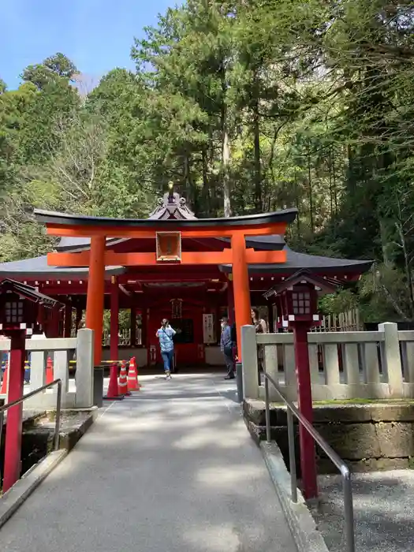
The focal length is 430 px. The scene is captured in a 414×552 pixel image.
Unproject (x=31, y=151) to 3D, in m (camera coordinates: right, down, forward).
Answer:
(-12.52, -8.84, 30.91)

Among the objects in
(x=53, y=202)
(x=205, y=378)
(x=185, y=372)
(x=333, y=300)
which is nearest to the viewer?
(x=205, y=378)

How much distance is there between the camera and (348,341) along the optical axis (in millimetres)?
6387

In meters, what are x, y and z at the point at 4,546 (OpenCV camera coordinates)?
(-1.51, 2.01, 3.23)

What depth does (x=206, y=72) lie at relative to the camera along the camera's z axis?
22.4 m

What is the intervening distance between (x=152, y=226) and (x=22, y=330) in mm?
5120

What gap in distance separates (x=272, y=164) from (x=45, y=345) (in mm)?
22739

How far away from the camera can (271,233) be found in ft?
33.3

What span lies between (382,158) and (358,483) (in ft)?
57.0

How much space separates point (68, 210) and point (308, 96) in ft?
53.2

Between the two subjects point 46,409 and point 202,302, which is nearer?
point 46,409

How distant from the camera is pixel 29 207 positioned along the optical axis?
90.8 ft

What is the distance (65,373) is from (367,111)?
12.8m

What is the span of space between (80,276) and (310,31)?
9175 millimetres

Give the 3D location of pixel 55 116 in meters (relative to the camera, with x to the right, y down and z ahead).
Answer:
(-11.21, -11.83, 32.16)

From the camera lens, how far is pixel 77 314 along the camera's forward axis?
18.7 metres

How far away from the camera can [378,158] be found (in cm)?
1973

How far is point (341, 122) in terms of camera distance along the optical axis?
1462 centimetres

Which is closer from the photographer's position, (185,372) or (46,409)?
(46,409)

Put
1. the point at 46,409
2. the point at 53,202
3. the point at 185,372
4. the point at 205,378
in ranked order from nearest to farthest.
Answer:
1. the point at 46,409
2. the point at 205,378
3. the point at 185,372
4. the point at 53,202

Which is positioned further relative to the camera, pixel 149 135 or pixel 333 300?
pixel 149 135

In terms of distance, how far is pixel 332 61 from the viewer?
11.4 metres

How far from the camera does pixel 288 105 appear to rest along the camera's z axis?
813 inches
